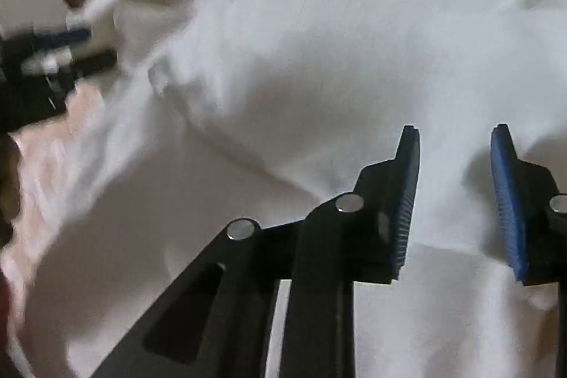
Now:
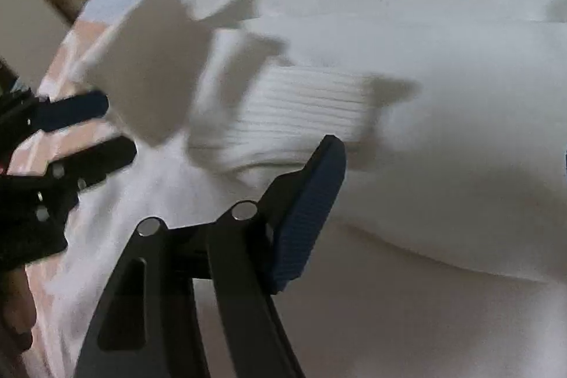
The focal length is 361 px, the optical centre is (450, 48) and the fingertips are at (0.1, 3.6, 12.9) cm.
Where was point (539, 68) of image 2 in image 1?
[505, 54]
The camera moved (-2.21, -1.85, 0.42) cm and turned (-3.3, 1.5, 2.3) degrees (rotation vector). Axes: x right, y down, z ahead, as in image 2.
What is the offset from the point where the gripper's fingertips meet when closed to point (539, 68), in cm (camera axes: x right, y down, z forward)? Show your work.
In image 1: (505, 54)
Lens distortion: small
Corrected for the turn = (505, 54) rotated by (3.3, -1.5, -2.3) degrees = (495, 31)
Shift in x = 495 - 539 = -44 px
Pixels from centre = 495 - 450 = 45 px
Depth = (focal length · move right - pixels from centre · move ahead) / shift = (361 · (-2.21) - 45 · 0.42) / (-44) = (-797.81 - 18.9) / (-44) = -816.71 / (-44) = 18.6 cm
Right of the camera = (x - centre x) · depth / focal length = (539 - 450) · 18.6 / 361 = 4.6 cm
Down from the camera = (y - centre y) · depth / focal length = (68 - 48) · 18.6 / 361 = 1.0 cm
From the fingertips = (right, down, depth) - fingertips = (4.6, 1.0, 18.6) - (0.1, 3.6, 12.9) = (4.5, -2.6, 5.7) cm
If I closed now, would that point be between the fingertips? no
